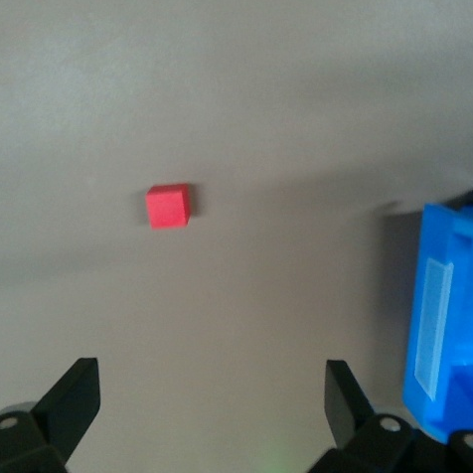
> I'm the arm. In my wrist camera, how far is the red cube at (x=168, y=207) above or below where I'm pointing?
a) down: 74 mm
b) up: 74 mm
b
> From the jaws, how far left or right is the red cube at (x=168, y=207)?
a) right: 53 mm
b) left: 53 mm
b
> How far past the fingertips, in the pointing direction, is the red cube at (x=168, y=207)?
a) 409 mm
b) 808 mm
c) 207 mm
c
